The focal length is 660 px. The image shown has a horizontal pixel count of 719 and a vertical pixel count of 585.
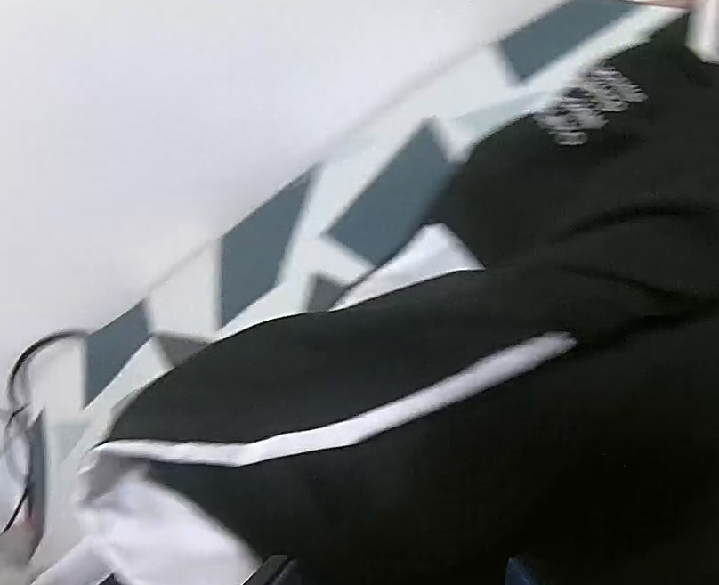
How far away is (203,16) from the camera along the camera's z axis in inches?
17.65

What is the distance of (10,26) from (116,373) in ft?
0.972

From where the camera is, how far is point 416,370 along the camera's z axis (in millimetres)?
217

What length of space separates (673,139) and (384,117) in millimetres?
263

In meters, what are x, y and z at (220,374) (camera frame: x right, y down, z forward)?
(-0.051, 0.029, 0.238)

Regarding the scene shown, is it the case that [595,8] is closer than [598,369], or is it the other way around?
[598,369]

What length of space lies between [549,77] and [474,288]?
0.743 ft

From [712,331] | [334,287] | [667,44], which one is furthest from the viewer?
[334,287]

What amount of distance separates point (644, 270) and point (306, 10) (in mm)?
347

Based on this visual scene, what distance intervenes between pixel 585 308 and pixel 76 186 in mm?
458

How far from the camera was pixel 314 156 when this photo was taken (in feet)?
1.746

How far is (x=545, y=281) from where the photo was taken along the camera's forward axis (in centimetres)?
21.1

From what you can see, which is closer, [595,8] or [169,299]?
[595,8]

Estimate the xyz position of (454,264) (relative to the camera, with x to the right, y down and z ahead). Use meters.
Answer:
(0.043, -0.013, 0.307)

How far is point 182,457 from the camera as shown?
0.218 meters

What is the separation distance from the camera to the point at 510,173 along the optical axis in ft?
1.004

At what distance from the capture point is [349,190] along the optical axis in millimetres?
448

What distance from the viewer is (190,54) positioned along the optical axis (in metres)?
0.466

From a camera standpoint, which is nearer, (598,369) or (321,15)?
(598,369)

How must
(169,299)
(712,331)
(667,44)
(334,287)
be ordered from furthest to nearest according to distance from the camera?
(169,299), (334,287), (667,44), (712,331)

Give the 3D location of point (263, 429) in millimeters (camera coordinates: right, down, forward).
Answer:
(-33, 45, 220)

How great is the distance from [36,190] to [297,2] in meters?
0.267

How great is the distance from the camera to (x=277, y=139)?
0.521 metres
